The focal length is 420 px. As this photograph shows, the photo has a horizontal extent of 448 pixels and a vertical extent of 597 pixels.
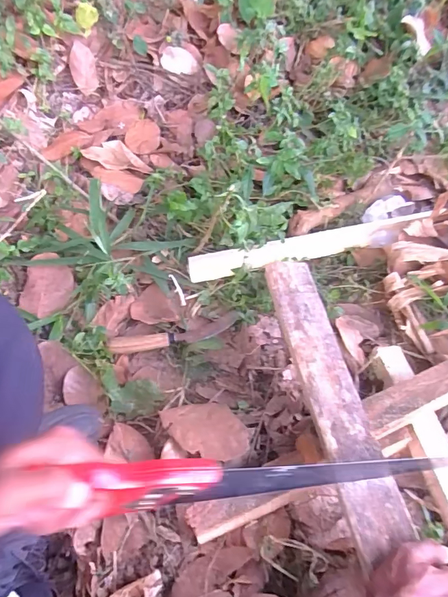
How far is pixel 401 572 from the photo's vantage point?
0.341m

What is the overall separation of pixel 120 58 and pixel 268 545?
3.055 ft

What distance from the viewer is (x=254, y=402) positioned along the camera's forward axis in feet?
1.800

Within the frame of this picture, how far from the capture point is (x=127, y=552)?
1.442 feet

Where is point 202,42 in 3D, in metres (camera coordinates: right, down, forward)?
(-0.048, -0.572, 0.930)

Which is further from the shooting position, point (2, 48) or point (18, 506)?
point (2, 48)

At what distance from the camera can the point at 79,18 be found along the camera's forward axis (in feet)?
2.701

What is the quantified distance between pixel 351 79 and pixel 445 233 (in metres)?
0.481

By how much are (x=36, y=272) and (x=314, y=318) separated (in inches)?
16.97

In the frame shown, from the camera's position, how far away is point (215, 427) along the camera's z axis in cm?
49.7

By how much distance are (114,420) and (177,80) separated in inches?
29.73

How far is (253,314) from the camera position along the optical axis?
2.048 ft

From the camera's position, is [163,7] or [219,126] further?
[163,7]

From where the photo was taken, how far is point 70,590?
1.372 feet

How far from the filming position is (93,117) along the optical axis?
851 millimetres

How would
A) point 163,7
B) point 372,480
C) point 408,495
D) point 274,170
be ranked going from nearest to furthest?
point 372,480 → point 408,495 → point 274,170 → point 163,7

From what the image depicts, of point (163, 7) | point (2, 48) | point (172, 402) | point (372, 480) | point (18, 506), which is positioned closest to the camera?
point (18, 506)

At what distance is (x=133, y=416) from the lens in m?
0.529

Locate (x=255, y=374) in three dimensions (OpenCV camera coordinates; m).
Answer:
(0.043, 0.103, 0.563)

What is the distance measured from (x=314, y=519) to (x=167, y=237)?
1.554ft

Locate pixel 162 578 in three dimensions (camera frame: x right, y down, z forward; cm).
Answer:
(-6.3, 28.6, 42.7)

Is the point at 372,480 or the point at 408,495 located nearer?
the point at 372,480

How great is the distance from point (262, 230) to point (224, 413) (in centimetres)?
28.9
